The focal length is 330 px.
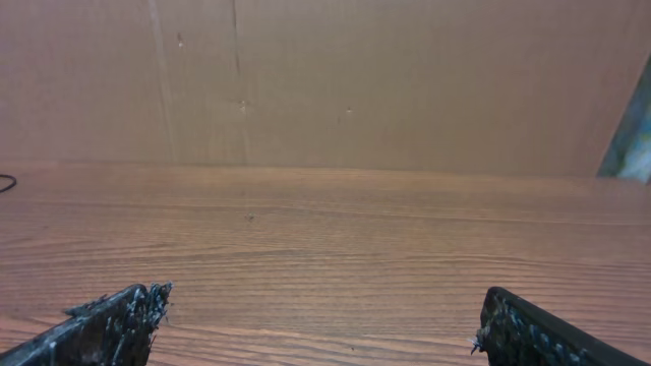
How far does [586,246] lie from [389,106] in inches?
13.84

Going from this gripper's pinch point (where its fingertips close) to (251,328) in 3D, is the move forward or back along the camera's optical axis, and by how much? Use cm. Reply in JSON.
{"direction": "forward", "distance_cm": 20.8}

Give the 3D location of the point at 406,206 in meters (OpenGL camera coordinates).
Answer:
(0.129, -0.039, -0.507)

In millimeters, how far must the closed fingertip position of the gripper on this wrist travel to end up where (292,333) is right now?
230

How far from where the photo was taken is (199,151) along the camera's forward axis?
0.640 meters

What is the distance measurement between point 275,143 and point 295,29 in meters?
0.202

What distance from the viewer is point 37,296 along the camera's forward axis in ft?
1.097

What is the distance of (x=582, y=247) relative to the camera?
1.369 feet

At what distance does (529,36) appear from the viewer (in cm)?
52.6

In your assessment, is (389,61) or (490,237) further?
(389,61)

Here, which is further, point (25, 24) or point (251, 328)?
point (25, 24)

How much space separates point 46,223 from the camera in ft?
1.497

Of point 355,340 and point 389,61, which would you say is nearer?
point 355,340

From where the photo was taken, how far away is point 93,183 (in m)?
0.569

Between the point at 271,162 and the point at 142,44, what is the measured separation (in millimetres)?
300

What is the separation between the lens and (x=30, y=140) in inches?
25.66

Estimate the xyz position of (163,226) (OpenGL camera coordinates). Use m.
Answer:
(-0.220, -0.062, -0.454)

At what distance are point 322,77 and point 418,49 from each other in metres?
0.165

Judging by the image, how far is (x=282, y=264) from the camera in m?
0.383

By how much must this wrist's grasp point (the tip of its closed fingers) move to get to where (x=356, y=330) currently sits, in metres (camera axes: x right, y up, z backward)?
(0.031, -0.102, -0.206)

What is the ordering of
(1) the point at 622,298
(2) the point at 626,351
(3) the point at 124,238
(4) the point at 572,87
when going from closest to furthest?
1. (2) the point at 626,351
2. (1) the point at 622,298
3. (3) the point at 124,238
4. (4) the point at 572,87

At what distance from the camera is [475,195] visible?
544 millimetres

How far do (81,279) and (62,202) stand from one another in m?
0.217

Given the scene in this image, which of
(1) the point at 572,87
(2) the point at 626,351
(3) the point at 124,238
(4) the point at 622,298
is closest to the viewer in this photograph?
(2) the point at 626,351

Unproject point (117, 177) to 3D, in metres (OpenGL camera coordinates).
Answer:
(-0.370, 0.008, -0.591)

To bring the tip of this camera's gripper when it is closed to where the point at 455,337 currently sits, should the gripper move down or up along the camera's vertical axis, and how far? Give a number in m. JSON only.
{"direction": "down", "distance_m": 0.106}

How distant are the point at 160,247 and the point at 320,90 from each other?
35.8 centimetres
